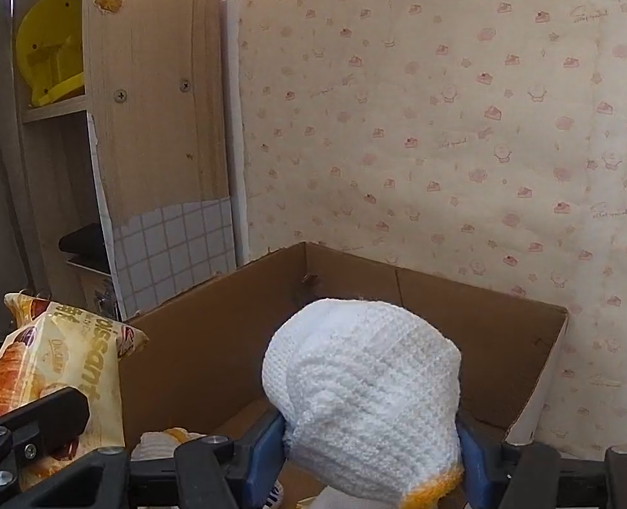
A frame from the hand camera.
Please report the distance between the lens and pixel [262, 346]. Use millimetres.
Pixel [262, 346] sits about 383 mm away.
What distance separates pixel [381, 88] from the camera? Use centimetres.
Approximately 31 cm.
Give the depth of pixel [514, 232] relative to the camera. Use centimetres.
It's about 29 cm away.
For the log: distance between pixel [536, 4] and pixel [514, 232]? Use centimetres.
Straight line: 14 cm.
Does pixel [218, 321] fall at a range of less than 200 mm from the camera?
no
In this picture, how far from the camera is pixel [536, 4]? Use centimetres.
Somewhere near 23 cm.
